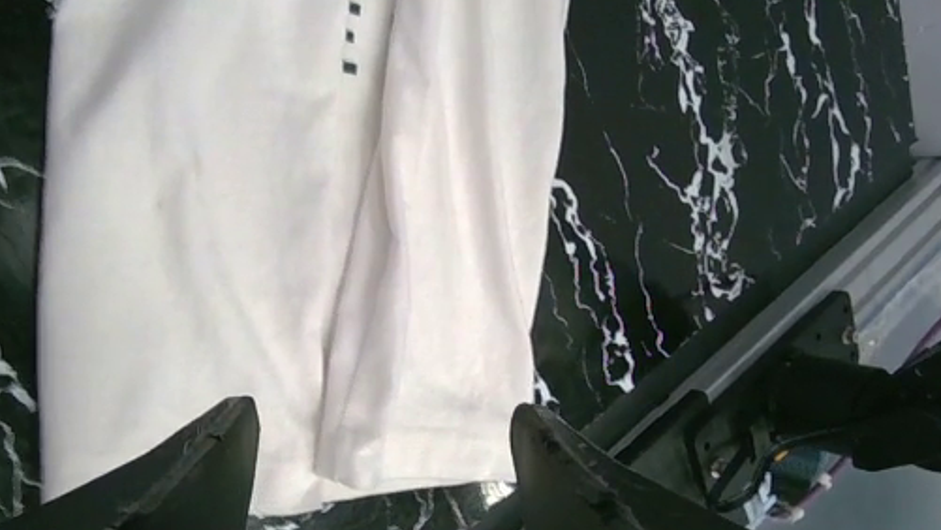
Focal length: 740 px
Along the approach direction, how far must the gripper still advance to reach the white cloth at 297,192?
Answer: Close to 16.0 centimeters.
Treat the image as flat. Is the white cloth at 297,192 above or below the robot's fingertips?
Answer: In the image, the white cloth at 297,192 is above the robot's fingertips.
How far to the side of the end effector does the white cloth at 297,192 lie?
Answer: 4.0 centimeters to the left, approximately.
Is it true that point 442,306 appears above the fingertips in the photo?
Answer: Yes.
